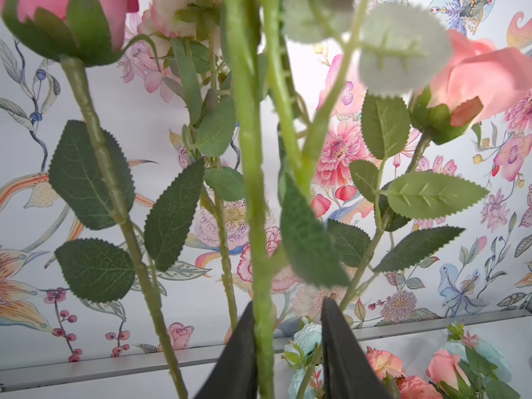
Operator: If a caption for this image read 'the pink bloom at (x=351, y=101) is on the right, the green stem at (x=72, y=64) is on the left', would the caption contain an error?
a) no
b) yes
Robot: a)
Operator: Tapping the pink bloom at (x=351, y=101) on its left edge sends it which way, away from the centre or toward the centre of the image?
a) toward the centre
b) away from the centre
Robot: b)
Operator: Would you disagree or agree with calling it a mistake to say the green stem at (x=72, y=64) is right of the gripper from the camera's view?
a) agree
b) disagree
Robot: a)
